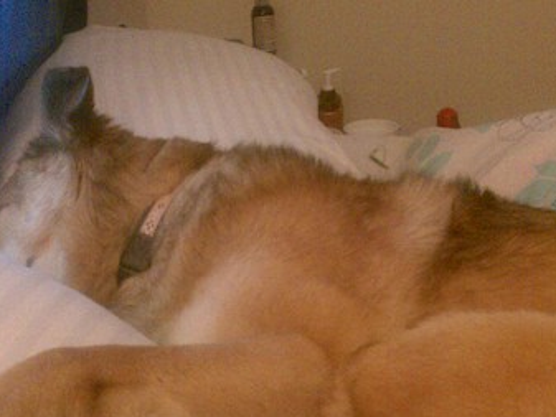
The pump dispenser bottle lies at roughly 2.41 metres from the camera.
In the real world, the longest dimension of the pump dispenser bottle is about 0.15 metres.
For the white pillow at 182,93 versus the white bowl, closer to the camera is the white pillow.
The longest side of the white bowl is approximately 0.14 metres.
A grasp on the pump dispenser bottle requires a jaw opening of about 0.06 metres.
